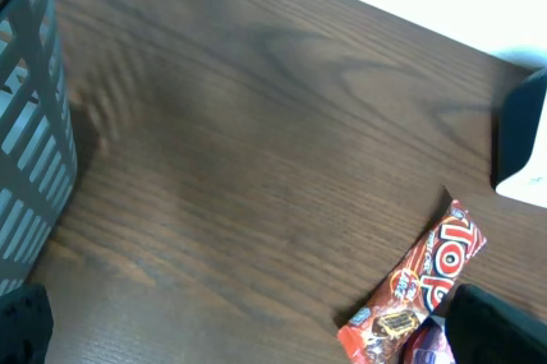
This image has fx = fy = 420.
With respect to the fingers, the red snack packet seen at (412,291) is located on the right.
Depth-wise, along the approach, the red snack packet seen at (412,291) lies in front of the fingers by 0.193 m.
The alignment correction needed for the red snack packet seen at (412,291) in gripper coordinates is 0.138 m right and 0.180 m down.
